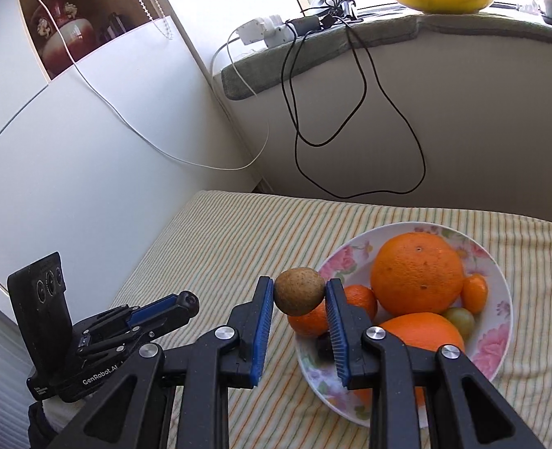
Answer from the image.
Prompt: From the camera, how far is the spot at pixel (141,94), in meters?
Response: 0.399 meters

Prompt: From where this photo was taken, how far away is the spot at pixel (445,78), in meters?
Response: 0.258 meters

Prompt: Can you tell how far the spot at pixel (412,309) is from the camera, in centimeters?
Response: 14.4 centimeters

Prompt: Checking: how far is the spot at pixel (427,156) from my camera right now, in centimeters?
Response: 37.7 centimeters

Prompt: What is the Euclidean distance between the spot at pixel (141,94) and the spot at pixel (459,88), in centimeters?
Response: 55.7 centimeters

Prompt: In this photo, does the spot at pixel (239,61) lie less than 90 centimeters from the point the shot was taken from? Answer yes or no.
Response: yes

